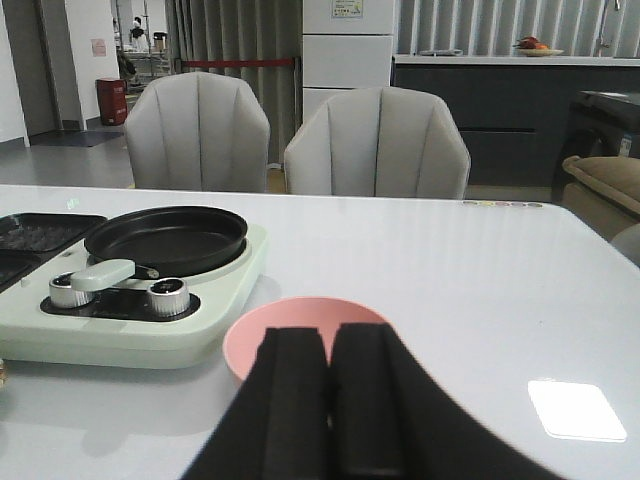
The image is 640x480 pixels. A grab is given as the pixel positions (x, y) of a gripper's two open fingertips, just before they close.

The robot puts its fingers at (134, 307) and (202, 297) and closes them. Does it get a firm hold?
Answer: Yes

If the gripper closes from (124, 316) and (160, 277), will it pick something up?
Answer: No

